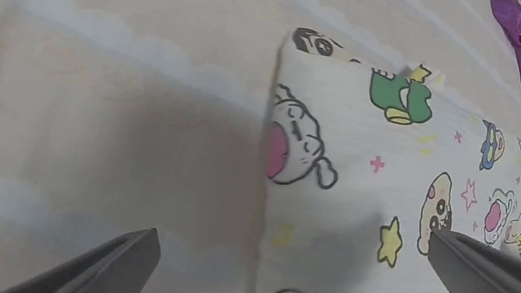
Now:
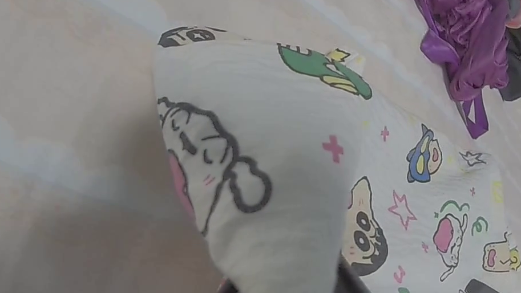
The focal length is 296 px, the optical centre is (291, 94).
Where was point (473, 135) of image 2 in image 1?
out of view
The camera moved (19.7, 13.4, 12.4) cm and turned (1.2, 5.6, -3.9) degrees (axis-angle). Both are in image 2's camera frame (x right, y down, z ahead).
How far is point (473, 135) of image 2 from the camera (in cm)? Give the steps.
Match in image 1: out of view, so can't triangulate
Depth by eye ≈ 35.4 cm
